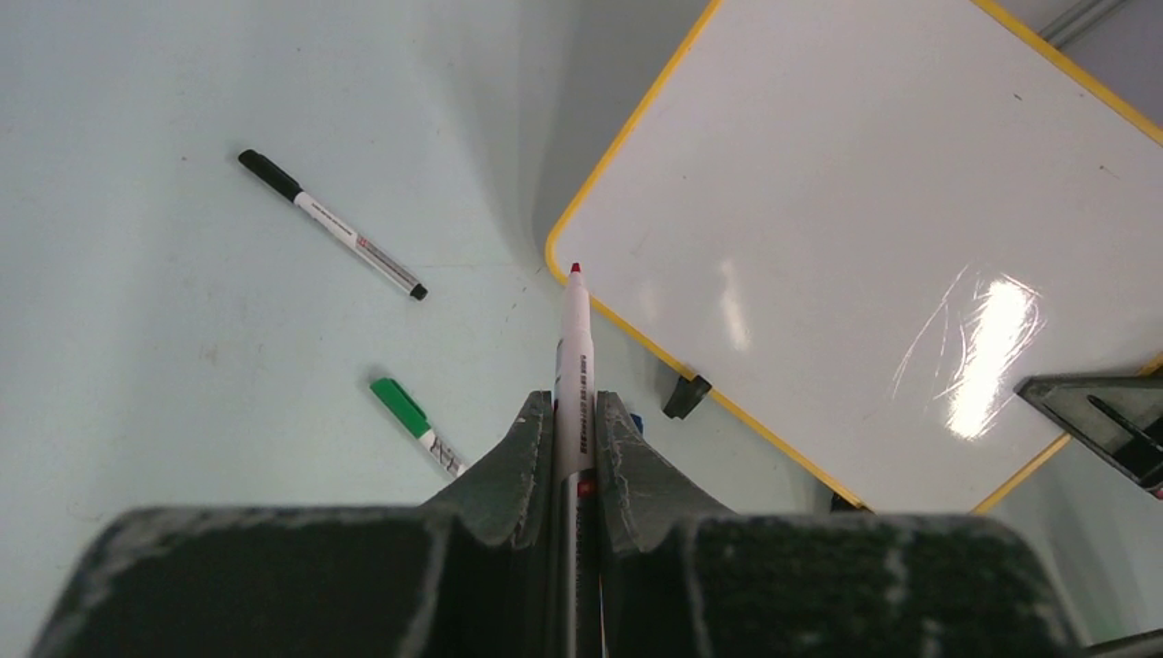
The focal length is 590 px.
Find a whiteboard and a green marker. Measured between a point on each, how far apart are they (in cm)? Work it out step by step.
Whiteboard: pixel (857, 226), depth ≈ 36.7 cm
Green marker: pixel (386, 387), depth ≈ 34.6 cm
Difference across the image ≈ 30.3 cm
Depth difference = 36.7 - 34.6 = 2.1 cm
Total distance = √(difference across the image² + depth difference²) = √(30.3² + 2.1²) = 30.4 cm
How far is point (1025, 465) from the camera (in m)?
0.397
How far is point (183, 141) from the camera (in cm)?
36.1
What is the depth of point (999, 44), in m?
0.328
